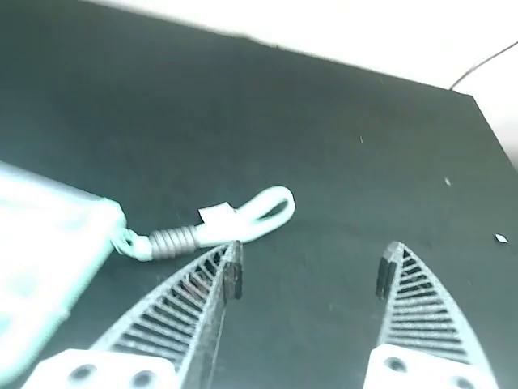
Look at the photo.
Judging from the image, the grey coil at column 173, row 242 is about 34 millimetres long.
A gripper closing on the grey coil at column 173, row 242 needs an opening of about 22 millimetres.
